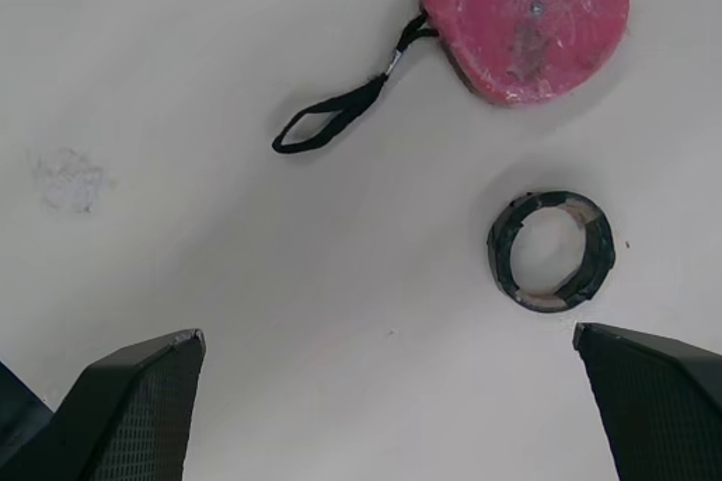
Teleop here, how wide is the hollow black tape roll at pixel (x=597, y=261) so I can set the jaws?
I'd estimate 0.043 m.
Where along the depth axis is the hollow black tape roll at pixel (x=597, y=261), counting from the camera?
Around 0.193 m.
